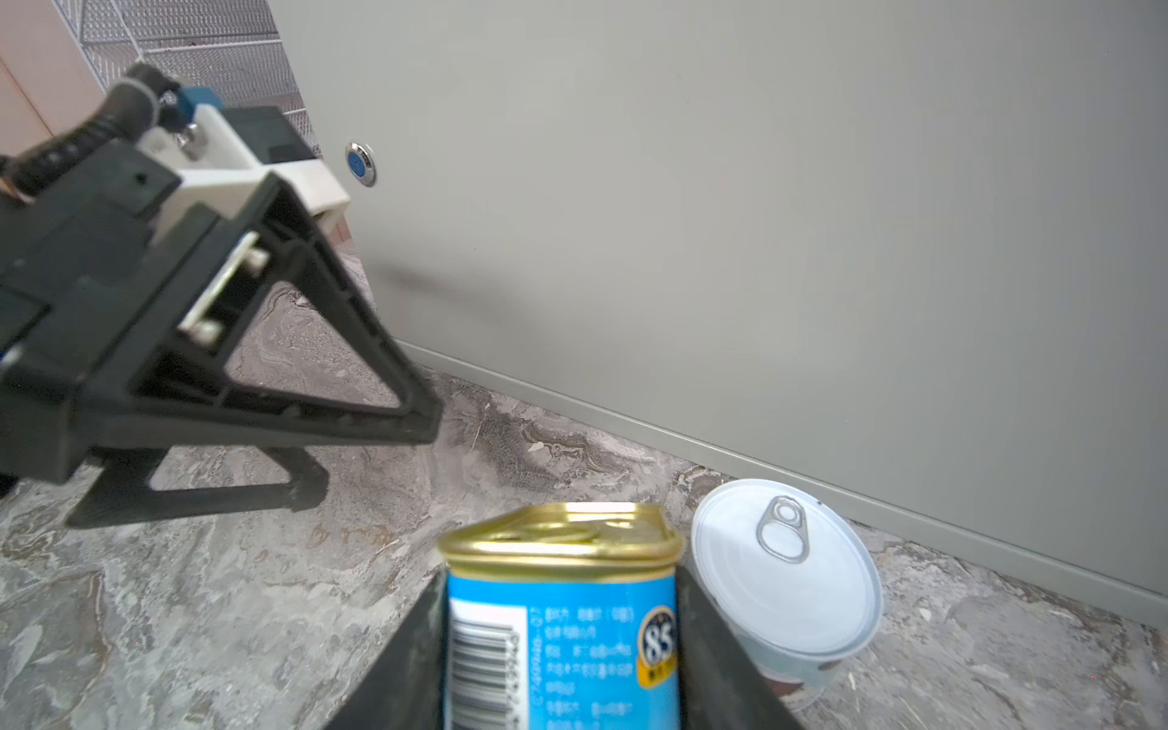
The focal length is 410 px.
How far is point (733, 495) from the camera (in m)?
0.205
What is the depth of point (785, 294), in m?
0.201
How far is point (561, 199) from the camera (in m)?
0.231
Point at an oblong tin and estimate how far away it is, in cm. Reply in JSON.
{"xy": [567, 638], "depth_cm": 7.2}
